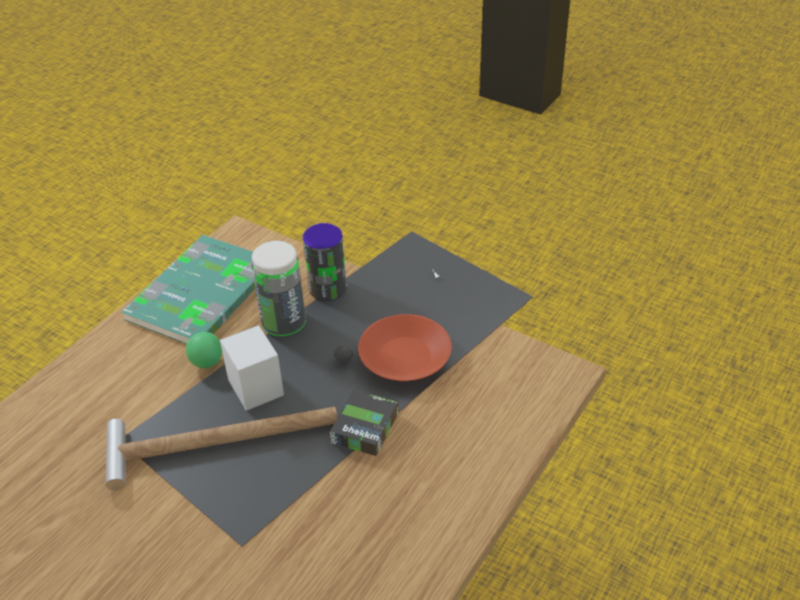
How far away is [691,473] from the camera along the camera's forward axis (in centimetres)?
211.5

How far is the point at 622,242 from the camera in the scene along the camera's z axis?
106.88 inches

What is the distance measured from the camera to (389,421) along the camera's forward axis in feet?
4.566

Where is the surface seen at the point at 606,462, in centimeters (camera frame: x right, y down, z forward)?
(46.3, 36.5, 214.3)

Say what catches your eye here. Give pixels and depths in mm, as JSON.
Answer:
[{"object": "ball", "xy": [204, 350], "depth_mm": 1470}, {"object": "jar", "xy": [278, 288], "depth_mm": 1481}]

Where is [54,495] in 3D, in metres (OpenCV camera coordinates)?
(-0.483, 0.274, 1.336)

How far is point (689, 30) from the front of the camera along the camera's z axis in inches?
143.52

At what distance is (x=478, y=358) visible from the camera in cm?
151.3

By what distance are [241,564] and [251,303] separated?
19.95 inches

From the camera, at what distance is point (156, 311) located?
1.585 meters

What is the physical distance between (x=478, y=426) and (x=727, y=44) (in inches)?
105.08

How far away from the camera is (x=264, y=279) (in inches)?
57.92

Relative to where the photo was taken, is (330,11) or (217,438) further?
(330,11)

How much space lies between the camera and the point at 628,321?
2.476 metres

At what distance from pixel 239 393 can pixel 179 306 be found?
0.237 metres

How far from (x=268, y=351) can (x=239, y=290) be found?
0.244m

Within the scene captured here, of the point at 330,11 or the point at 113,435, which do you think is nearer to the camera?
the point at 113,435

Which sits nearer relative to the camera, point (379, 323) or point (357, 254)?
point (379, 323)
